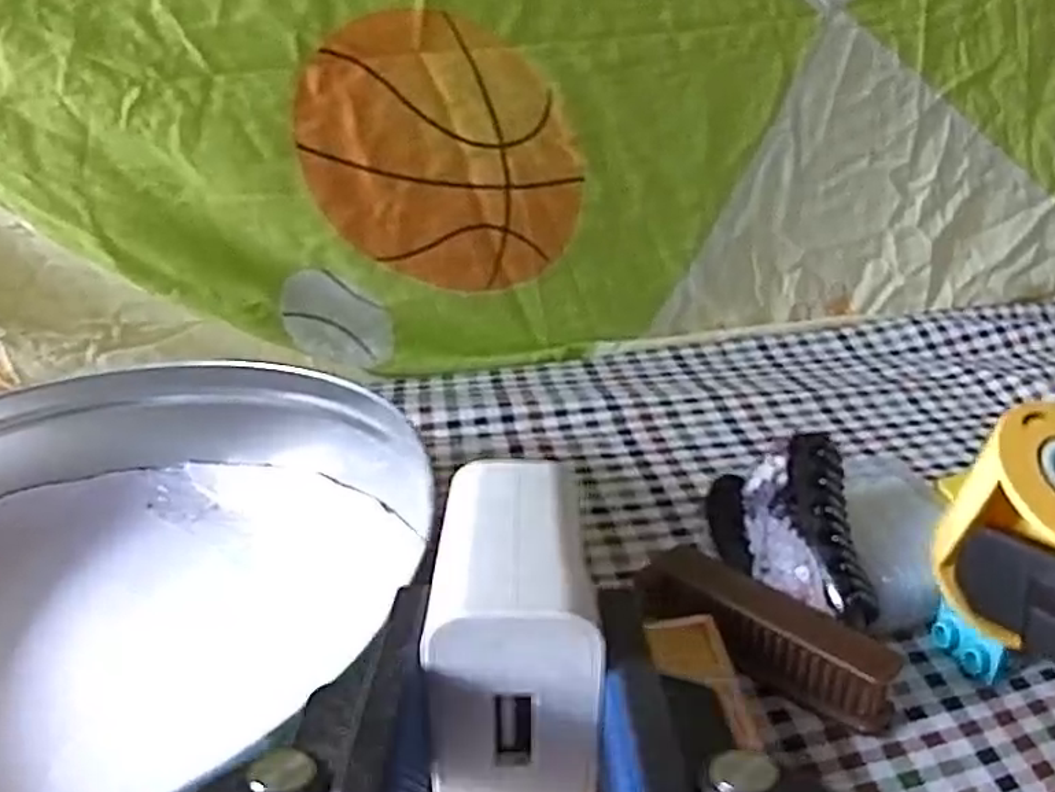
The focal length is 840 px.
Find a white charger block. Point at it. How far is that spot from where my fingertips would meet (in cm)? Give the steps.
Where the fingertips would meet: pixel (510, 621), depth ≈ 13.1 cm
White charger block: pixel (509, 638), depth ≈ 9.8 cm
Forward = object depth - fingertip depth = 9.8 - 13.1 = -3.3 cm
Right of the fingertips ≈ 0.0 cm
Down from the fingertips ≈ -0.6 cm
Total distance = √(forward² + right² + down²) = √((-3.3)² + 0.0² + (-0.6)²) = 3.4 cm
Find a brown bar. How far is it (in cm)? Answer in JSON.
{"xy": [822, 663], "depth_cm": 22.1}
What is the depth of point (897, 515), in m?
0.289
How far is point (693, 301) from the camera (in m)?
0.512
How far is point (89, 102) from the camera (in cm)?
37.4
